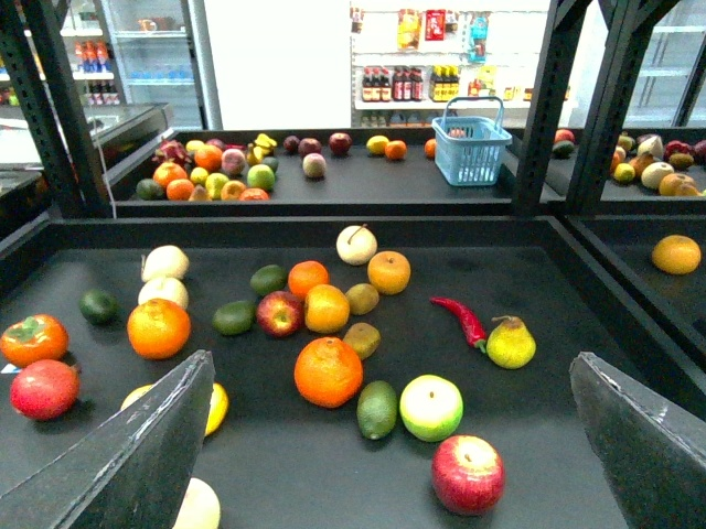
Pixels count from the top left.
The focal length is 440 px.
distance from the spot at pixel [495, 291] to the spot at pixel [580, 229] (millimeters): 294
lens-to-spot at pixel [153, 500] distance (millimeters): 79
distance camera to the spot at pixel [495, 291] (millimeters): 889
